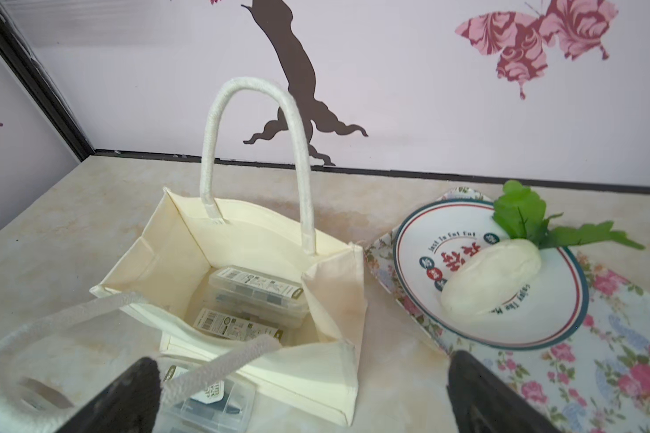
Ignoring sideways offset, the white radish is ahead of the fingertips along the tool axis by 19 cm.
In the gripper's frame, the floral tray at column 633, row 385's up/down displacement from the approach line is 17 cm down.
For the fingertips to be even with the bag at column 201, row 233, the arm must advance 24 cm.
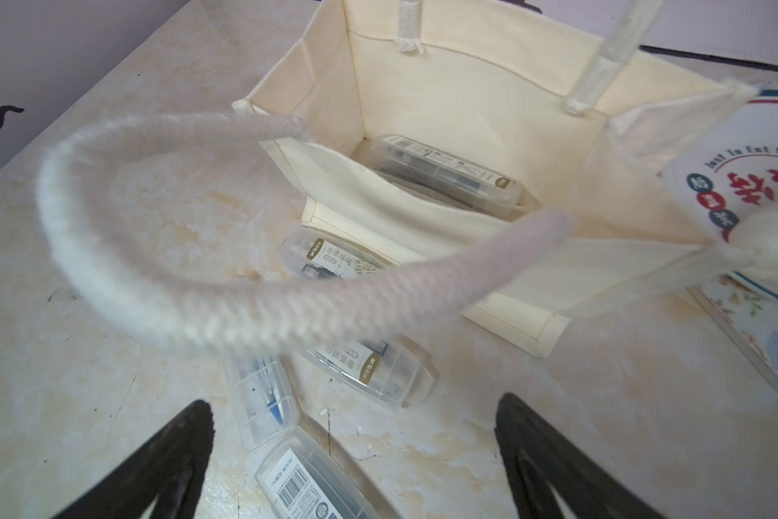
Ignoring sideways offset, the bag at column 499, row 91 is ahead of the fingertips along the tool axis by 16 cm.
In the gripper's frame, the bag at column 499, row 91's up/down displacement from the approach line is 9 cm up.
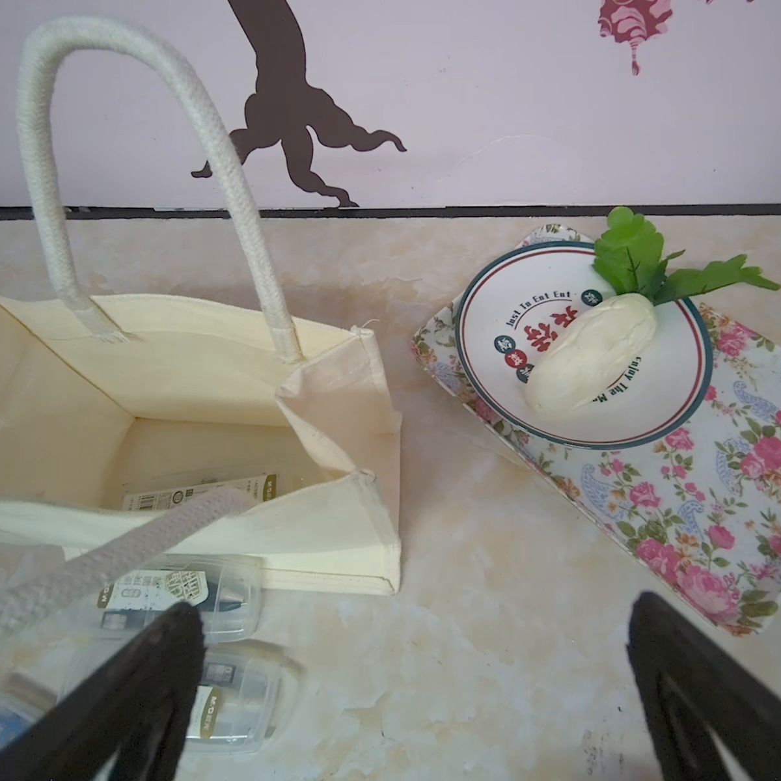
Ignoring sideways offset, the bag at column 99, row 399 is ahead of the fingertips along the tool axis by 21 cm.
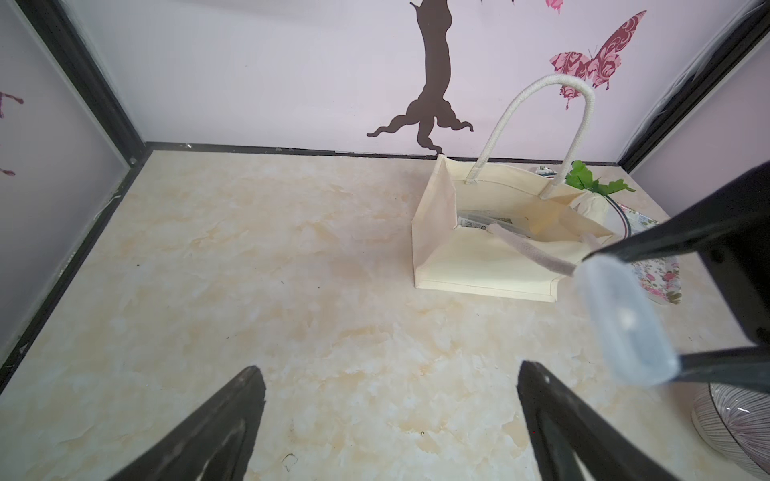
Ignoring sideways offset, the bag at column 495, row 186 is ahead of the fingertips along the tool axis by 30 cm.
